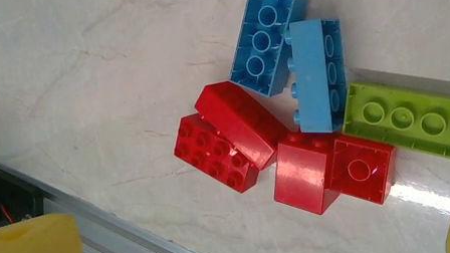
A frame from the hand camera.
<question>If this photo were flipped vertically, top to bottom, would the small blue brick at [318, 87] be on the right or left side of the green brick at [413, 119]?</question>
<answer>Left</answer>
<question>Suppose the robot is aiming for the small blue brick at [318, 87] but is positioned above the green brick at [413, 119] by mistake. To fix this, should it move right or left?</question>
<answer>Left</answer>
